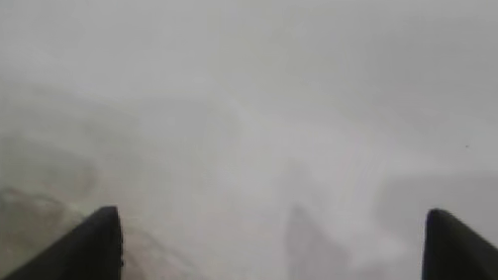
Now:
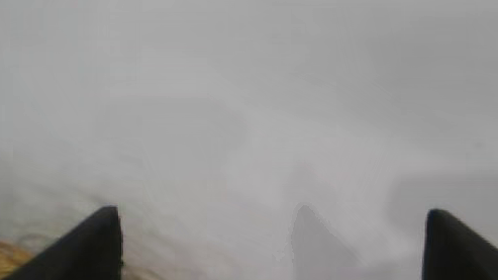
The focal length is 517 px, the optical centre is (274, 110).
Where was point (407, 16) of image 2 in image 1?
[401, 16]
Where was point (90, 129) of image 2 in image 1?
[76, 126]
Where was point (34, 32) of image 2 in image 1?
[20, 26]
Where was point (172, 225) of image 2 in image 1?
[160, 224]
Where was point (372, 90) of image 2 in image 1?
[365, 89]
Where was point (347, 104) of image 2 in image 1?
[340, 103]
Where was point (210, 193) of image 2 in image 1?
[199, 192]
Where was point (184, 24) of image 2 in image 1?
[174, 20]
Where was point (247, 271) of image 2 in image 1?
[237, 271]
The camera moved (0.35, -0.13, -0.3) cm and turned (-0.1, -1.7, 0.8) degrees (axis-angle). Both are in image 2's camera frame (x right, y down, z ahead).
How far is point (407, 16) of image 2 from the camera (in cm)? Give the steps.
Same point in image 1: (401, 16)
Lens distortion: small
With the camera's turn undone = (401, 16) rotated by (0.1, 1.7, -0.8) degrees = (416, 12)
Parallax in x = 416 - 407 = 9 px, too small to triangulate
Estimated depth ≈ 25.9 cm
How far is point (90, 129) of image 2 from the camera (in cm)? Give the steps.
Same point in image 1: (76, 126)
Lens distortion: small
With the camera's turn undone = (76, 126) rotated by (0.1, 1.7, -0.8) degrees = (94, 128)
Parallax in x = 94 - 90 = 4 px, too small to triangulate
Estimated depth ≈ 31.1 cm
